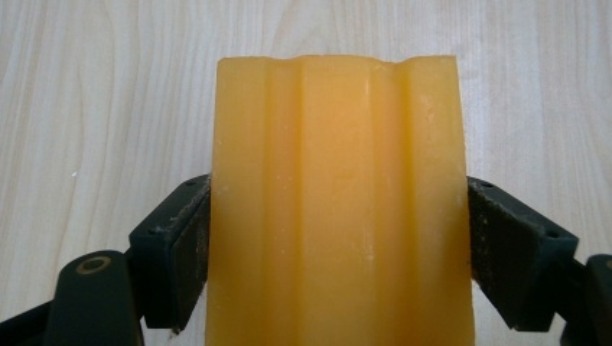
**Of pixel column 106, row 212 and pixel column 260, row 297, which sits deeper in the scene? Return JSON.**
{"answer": "pixel column 106, row 212"}

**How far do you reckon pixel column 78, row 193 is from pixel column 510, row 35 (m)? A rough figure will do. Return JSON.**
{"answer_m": 0.27}

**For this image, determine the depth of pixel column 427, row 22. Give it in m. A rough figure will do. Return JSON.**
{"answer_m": 0.18}

